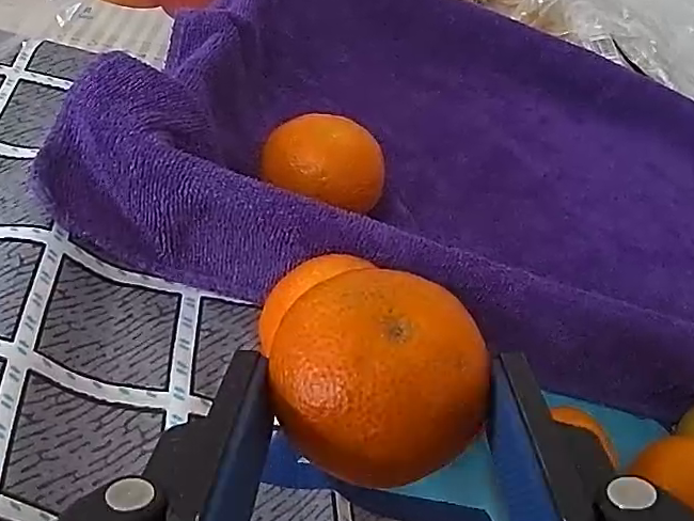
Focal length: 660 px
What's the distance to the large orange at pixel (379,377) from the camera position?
10.1 centimetres.
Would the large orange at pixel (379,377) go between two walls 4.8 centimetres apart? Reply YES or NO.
YES.
